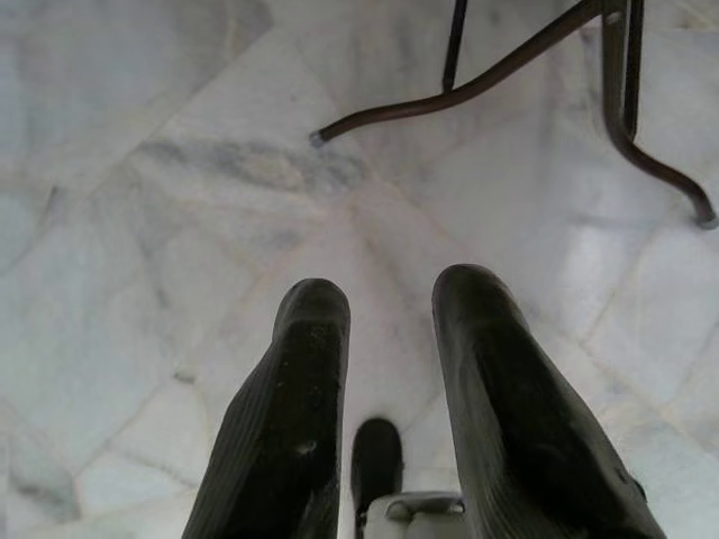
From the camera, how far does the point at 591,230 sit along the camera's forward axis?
27.35 inches

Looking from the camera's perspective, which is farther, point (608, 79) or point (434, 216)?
point (434, 216)

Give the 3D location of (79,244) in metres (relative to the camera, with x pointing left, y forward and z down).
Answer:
(0.447, 0.709, -0.043)

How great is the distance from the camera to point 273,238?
699mm

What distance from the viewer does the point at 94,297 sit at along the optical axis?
0.685 metres

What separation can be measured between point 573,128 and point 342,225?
0.411 meters

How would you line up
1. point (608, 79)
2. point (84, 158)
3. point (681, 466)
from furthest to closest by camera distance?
point (84, 158) → point (681, 466) → point (608, 79)

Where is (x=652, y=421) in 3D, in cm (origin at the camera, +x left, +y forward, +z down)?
(-40.1, 63.3, 20.9)

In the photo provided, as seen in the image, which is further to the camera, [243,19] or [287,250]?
[243,19]

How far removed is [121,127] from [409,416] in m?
0.676

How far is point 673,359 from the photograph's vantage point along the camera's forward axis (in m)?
0.651

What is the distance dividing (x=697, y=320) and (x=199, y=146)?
812 millimetres

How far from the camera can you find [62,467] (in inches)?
24.86

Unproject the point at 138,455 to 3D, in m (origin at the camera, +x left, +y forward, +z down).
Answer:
(0.315, 0.632, 0.257)

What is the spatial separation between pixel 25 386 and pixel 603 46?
84.6cm

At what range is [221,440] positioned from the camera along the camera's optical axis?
0.070 metres

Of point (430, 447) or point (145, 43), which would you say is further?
point (145, 43)

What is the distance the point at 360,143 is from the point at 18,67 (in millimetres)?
666

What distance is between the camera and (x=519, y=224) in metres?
0.699

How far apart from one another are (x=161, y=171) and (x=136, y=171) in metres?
0.043

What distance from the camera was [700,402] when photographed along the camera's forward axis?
63.8cm

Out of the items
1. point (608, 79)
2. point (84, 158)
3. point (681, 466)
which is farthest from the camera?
point (84, 158)

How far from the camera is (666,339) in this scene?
658 millimetres
